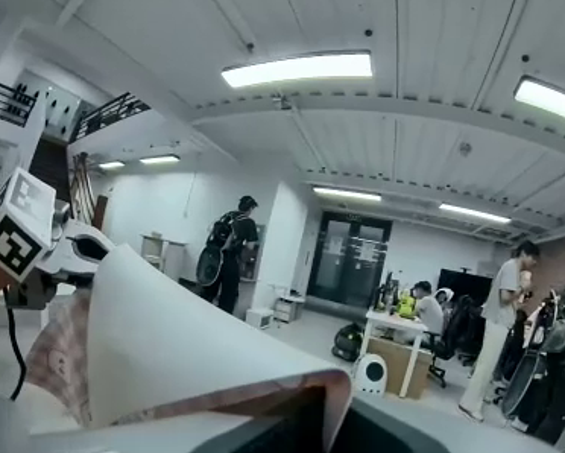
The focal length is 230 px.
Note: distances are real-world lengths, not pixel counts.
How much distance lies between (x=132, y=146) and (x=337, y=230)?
4.911 metres

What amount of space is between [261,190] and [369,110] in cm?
218.3

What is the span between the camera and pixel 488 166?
87.67 inches

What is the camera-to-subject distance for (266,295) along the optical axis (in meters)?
3.824

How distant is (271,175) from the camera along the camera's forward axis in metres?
3.823

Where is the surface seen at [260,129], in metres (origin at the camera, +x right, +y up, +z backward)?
(-0.338, 1.385, -3.322)

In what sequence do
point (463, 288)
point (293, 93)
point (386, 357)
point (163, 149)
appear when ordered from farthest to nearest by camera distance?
point (163, 149) > point (463, 288) > point (293, 93) > point (386, 357)

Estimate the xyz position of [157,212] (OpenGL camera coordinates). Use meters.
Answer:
(-2.675, 0.371, -4.830)

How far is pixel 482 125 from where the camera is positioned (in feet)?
5.064

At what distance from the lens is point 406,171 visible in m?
3.226

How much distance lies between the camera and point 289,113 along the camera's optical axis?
7.973ft

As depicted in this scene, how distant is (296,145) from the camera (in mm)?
3509

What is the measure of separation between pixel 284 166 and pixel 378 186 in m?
1.623

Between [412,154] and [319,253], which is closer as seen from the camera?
[412,154]

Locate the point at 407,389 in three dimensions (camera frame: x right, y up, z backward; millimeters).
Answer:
(1171, -1555, -1614)

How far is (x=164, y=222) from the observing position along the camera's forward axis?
464.7cm

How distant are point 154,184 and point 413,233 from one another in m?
5.770

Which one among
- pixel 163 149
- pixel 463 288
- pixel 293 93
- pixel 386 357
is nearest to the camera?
pixel 386 357

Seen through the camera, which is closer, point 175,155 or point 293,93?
point 293,93

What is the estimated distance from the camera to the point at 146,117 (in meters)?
3.579

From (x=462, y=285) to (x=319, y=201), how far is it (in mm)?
3603

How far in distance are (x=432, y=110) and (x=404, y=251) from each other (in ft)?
10.618
